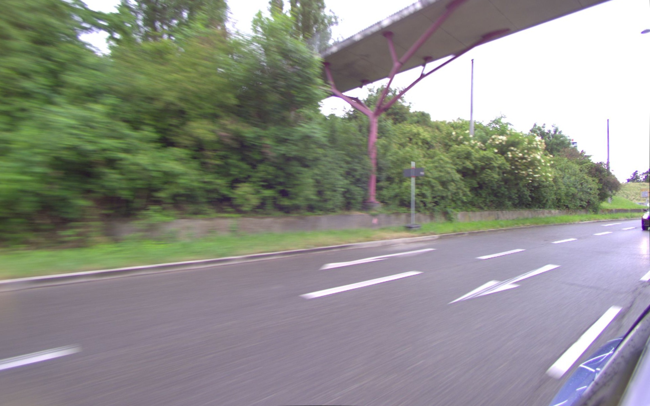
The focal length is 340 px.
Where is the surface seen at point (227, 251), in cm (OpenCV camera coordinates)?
(-235, 129, 850)

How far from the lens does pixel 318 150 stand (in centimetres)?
1290

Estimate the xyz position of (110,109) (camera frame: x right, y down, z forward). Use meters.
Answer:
(-5.91, -2.44, 9.46)

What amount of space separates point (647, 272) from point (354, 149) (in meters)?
12.4

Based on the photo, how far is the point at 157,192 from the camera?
29.9ft

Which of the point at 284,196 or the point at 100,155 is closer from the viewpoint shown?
the point at 100,155

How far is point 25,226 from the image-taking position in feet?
25.9

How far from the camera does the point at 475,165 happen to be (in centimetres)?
1945

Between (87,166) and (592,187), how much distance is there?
3611 centimetres

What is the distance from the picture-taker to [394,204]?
16.0m

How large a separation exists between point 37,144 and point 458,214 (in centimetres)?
1824

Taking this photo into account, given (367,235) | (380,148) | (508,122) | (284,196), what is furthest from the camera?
(508,122)

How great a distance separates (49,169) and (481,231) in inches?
642

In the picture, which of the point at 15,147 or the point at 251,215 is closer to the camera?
the point at 15,147

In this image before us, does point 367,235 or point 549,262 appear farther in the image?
point 367,235

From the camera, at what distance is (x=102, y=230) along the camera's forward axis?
9092 mm

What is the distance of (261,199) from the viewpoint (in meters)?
11.9

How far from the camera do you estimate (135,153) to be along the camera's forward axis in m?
8.64

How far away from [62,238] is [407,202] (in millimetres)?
14195

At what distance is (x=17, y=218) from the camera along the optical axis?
311 inches

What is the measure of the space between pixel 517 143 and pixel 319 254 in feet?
59.2

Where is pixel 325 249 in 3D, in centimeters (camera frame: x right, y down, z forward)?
(13, 143, 980)

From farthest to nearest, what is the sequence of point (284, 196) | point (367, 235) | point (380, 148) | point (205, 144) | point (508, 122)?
point (508, 122), point (380, 148), point (284, 196), point (367, 235), point (205, 144)
